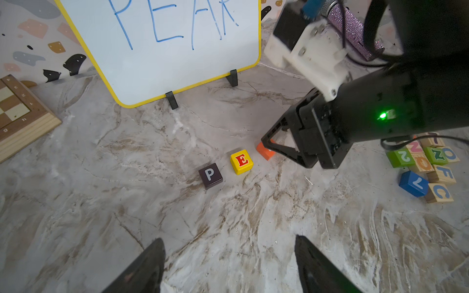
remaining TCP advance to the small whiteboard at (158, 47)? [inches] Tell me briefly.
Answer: Still 10.0 inches.
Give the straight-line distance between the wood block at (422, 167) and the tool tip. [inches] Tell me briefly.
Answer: Estimated at 15.4 inches.
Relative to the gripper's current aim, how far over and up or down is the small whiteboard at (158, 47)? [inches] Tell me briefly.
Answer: Correction is 4.7 inches left and 4.3 inches up.
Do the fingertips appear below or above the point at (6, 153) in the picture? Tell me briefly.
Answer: The fingertips appear below the point at (6, 153) in the picture.
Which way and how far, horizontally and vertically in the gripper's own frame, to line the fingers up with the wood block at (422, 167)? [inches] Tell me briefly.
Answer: The gripper should go 13.4 inches right and 2.6 inches down.
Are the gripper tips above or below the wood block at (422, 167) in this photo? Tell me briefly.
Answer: The gripper tips appear below the wood block at (422, 167) in the photo.
